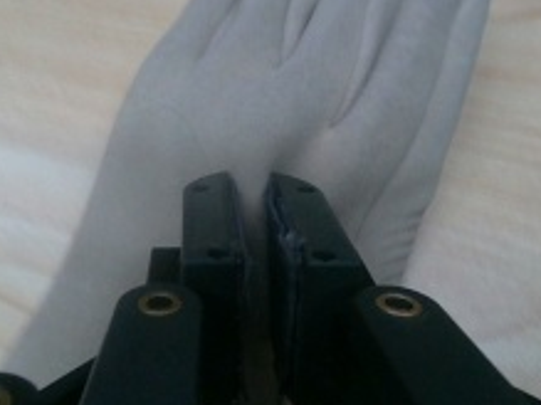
Pixel (507, 307) is how far from the camera, in centimeters? Answer: 13 centimeters
In this image, is pixel (186, 302) over 11 centimeters away from the camera? Write 1 for yes and 0 for no. Answer: 0
Judging from the image, how far is pixel (77, 35) from pixel (33, 122), in centimeters? Answer: 3 centimeters
How far does pixel (77, 35) lie from the point of view of this shot, in centimeters? Answer: 16 centimeters
Is the separation between pixel (529, 139) and the camera under 20 centimeters? Write 1 for yes and 0 for no. Answer: 1
Estimate the true distance between pixel (529, 139) and pixel (186, 302). (in centimeters) Answer: 12 centimeters
